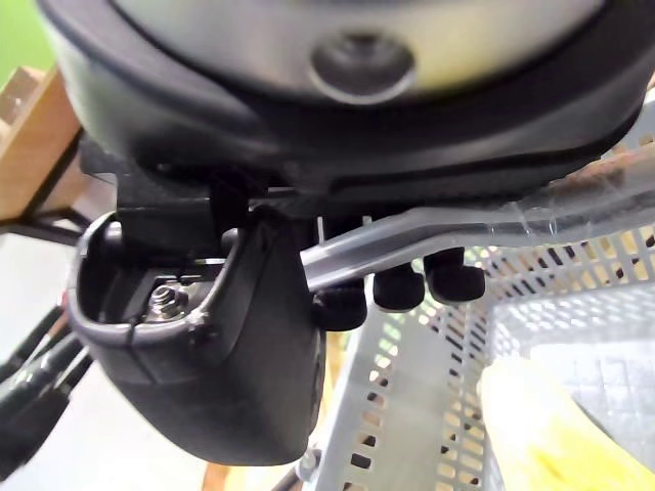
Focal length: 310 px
From the lens, the point at 274,266 is about seventy-three millimetres away.
From the lens, the point at 461,215 is about seventy-nine millimetres away.
The point at 462,331 sits two hundred eighty-three millimetres from the camera.
The picture puts the point at 120,161 at a depth of sixty-four millimetres.
For the point at 428,235 versus the point at 518,165, the deeper object is the point at 428,235.
From the lens, the point at 236,138 is about fifty millimetres away.
From the point at 428,235 to the point at 274,266 it is forty-three millimetres.
